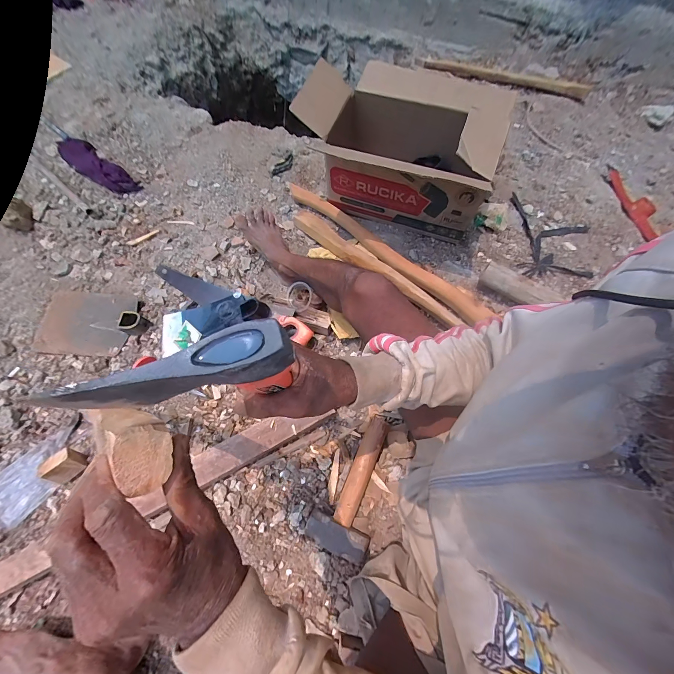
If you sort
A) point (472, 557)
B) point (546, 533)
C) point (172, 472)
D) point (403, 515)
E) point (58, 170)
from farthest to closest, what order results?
1. point (58, 170)
2. point (403, 515)
3. point (472, 557)
4. point (172, 472)
5. point (546, 533)

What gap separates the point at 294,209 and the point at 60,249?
686mm

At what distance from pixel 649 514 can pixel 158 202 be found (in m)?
1.180

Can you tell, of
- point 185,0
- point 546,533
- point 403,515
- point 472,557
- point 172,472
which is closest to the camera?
point 546,533

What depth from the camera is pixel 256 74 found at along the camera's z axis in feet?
4.900

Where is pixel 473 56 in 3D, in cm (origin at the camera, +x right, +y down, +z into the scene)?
(74.9, -154.1, 160.6)

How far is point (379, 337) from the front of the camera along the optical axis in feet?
1.161

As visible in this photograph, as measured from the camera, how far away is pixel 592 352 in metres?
0.214

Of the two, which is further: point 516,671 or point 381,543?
point 381,543

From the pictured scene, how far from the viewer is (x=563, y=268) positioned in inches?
34.89

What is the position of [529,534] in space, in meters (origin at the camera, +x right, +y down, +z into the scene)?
(0.119, 0.122, 0.180)

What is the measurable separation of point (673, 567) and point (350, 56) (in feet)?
5.948

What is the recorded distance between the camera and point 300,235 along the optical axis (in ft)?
2.874

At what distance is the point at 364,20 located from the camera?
1137mm

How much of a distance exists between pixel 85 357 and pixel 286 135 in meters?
0.918

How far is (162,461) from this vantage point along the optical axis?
0.642ft

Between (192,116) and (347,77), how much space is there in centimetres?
84.9

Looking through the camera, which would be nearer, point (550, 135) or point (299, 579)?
point (299, 579)

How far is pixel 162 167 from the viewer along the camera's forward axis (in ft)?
3.183

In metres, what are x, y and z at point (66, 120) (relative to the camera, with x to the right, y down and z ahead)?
(-0.959, -0.768, 1.036)

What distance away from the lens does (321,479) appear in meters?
0.583

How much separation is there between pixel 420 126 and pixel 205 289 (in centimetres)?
81.9

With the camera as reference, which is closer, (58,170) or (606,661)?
(606,661)
